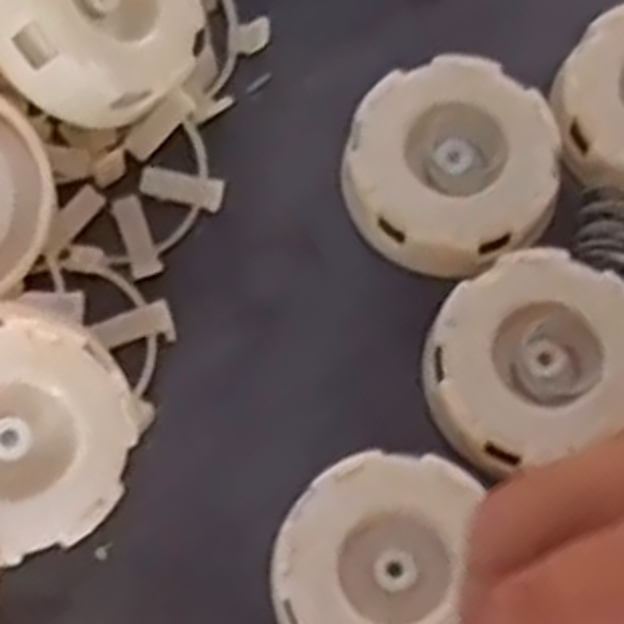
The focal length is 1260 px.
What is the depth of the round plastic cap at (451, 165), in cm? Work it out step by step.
Endpoints: (450, 53), (450, 278)
Real size ≈ 7.0 cm
Size in the image = 278 − 53 = 225 px
Depth = focal length × real size / size in the image = 1260 × 7.0 / 225 = 39.2 cm
